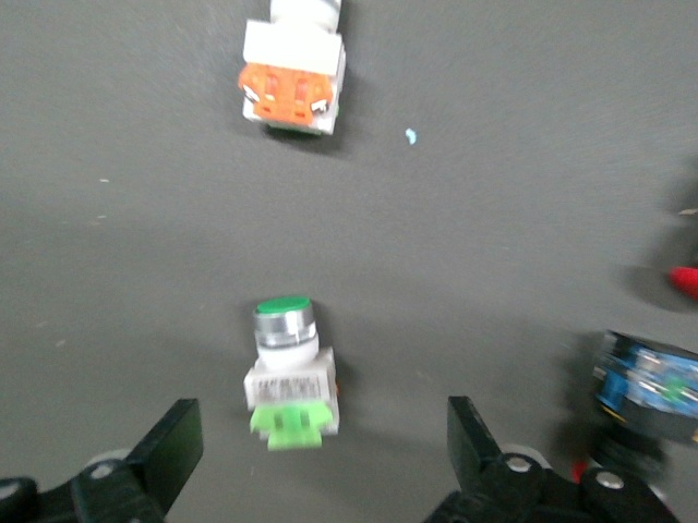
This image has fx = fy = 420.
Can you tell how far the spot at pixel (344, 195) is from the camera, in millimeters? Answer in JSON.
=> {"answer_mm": 195}
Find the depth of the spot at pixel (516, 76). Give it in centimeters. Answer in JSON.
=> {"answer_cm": 18.3}
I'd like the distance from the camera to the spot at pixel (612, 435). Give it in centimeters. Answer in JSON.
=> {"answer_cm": 18.7}
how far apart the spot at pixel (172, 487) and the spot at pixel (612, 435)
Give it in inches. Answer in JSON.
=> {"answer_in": 7.1}
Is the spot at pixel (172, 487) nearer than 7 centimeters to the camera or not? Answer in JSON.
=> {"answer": false}
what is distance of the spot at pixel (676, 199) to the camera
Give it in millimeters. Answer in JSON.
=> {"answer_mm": 189}
